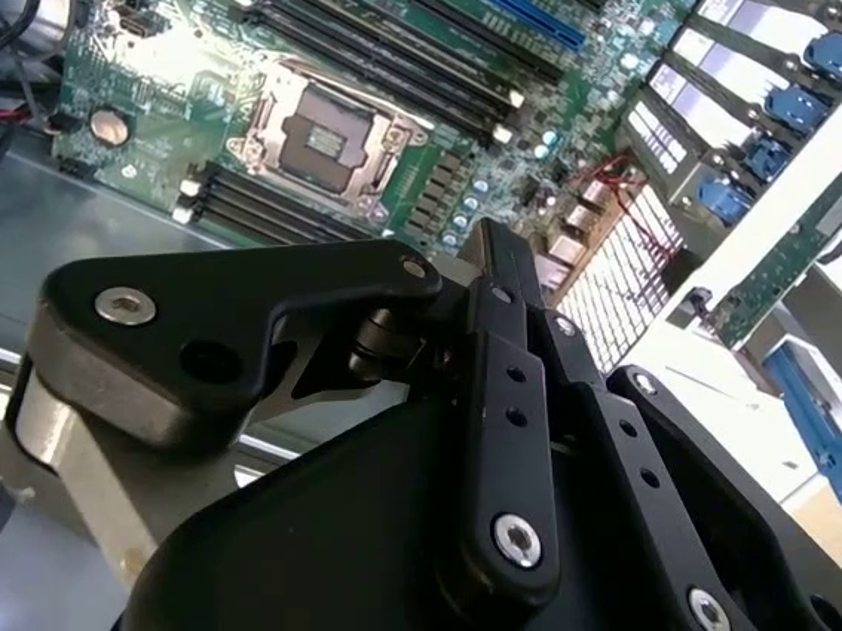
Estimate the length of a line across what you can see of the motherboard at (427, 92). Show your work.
Real size ≈ 31.9 cm
Edges: (63, 92), (631, 92)
Size in the image = 631 − 63 = 568 px
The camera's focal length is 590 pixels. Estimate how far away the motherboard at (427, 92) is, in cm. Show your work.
Depth = focal length × real size / size in the image = 590 × 31.9 / 568 = 33.1 cm
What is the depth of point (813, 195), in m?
0.20
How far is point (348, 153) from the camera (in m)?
0.34
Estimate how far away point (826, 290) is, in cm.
35.2
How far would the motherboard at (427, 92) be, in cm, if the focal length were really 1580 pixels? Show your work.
Depth = focal length × real size / size in the image = 1580 × 31.9 / 568 = 88.7 cm
